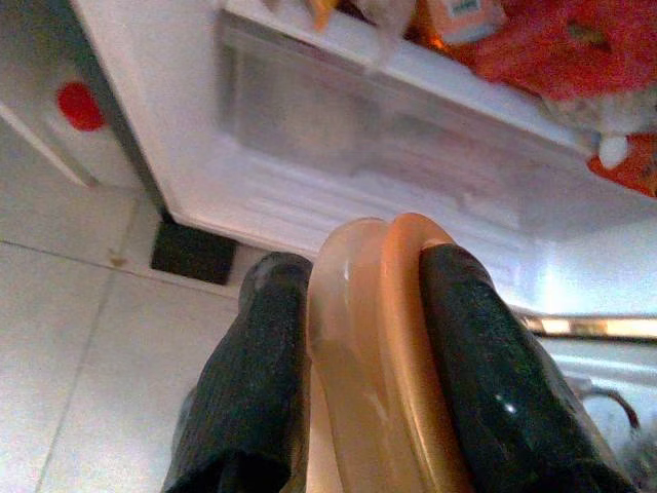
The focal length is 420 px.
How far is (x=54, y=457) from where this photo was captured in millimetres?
554

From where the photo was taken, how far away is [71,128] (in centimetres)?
41.0

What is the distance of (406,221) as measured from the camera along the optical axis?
92 millimetres

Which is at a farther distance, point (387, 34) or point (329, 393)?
point (387, 34)

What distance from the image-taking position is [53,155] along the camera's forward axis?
1.648 feet

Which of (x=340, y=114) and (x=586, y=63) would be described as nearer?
(x=586, y=63)

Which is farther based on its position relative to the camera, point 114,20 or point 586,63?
point 586,63

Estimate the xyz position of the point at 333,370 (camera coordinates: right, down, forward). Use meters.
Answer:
(0.000, 0.023, 0.078)

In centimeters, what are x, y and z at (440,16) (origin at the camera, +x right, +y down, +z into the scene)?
(7.9, -16.6, 30.1)

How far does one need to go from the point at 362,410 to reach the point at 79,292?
63.7 cm

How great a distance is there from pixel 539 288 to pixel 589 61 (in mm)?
409

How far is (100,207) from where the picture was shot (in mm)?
611

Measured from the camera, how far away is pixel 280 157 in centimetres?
56.2

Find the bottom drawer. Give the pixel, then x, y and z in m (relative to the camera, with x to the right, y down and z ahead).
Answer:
(339, 135), at (0.009, -0.131, 0.494)

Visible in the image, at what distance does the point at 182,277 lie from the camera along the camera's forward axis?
2.040 ft

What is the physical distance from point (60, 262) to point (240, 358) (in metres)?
0.65

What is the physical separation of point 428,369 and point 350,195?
0.53 metres

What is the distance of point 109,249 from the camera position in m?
0.61
